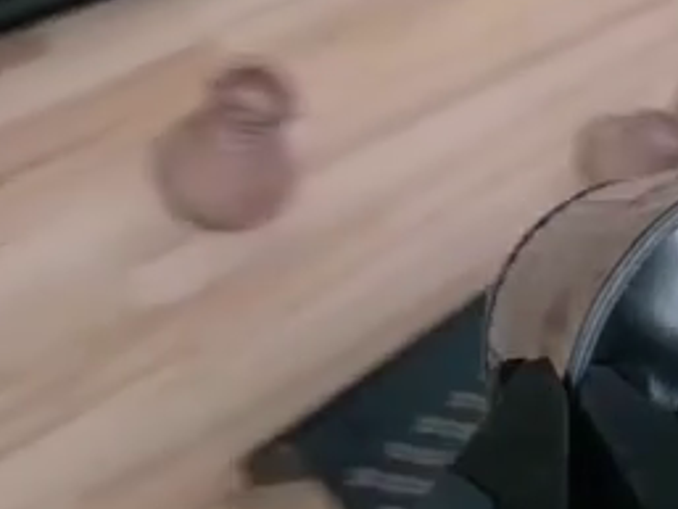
Using depth, how far is the surface at [331, 301] from the surface at [460, 370], in mm? Leave out the unit.

149

Which object lies further away from the lens, the surface at [460, 370] or the surface at [645, 96]?

surface at [645, 96]

How far back from the lens is the surface at [48, 294], in mm? Leave out the unit.

427

please estimate depth for the surface at [233, 156]
(in mm) Leave out the unit.

471

Need depth of the surface at [156, 196] from the camera. (in mm) Leave out the unit.

454

